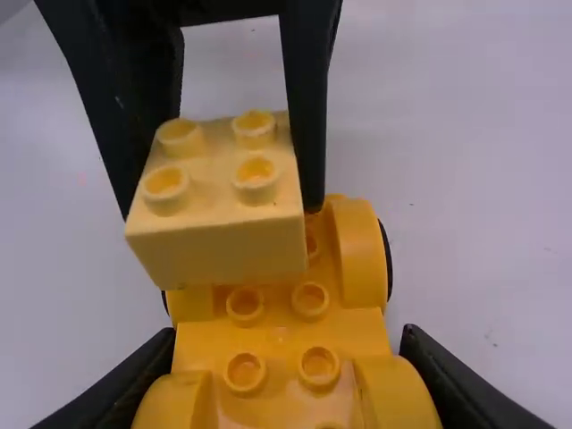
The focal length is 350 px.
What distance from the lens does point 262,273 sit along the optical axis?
0.076m

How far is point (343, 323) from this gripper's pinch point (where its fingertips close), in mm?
18

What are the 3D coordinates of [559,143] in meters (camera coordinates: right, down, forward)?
(0.125, -0.035, 0.159)

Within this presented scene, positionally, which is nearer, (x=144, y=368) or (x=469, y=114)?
(x=144, y=368)

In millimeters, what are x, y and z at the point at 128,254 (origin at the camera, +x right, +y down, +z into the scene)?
(-60, 13, 131)

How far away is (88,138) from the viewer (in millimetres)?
184

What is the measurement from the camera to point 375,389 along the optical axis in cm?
6.8

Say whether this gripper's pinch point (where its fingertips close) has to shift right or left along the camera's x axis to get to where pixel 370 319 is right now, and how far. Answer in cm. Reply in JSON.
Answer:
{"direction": "right", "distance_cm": 2.0}

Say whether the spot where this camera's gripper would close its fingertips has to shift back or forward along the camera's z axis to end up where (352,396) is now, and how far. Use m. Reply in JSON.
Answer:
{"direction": "back", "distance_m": 0.018}

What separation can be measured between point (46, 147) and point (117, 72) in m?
0.145

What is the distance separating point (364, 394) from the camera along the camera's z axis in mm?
72

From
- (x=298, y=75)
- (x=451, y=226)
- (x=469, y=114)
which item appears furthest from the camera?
(x=469, y=114)

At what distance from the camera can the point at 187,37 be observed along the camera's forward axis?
26.6cm

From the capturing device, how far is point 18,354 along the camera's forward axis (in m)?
0.108

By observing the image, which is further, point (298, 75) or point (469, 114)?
point (469, 114)

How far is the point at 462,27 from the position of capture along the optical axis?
9.88 inches

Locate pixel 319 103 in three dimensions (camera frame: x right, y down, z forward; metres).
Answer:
(0.007, -0.023, 0.071)

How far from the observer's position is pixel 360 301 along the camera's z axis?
0.292 ft

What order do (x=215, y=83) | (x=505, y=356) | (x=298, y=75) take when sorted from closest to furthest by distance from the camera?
(x=298, y=75) → (x=505, y=356) → (x=215, y=83)

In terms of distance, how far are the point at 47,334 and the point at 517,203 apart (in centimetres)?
17.5

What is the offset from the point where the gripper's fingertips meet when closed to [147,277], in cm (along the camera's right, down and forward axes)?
(-5.0, -1.4, 2.9)

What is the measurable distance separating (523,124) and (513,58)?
0.246 feet

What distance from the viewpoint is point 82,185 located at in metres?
0.159

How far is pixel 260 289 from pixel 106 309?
5.9cm

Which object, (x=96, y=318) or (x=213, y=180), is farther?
(x=96, y=318)

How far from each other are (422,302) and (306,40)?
3.34 inches

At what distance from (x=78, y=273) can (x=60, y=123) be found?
11.3 centimetres
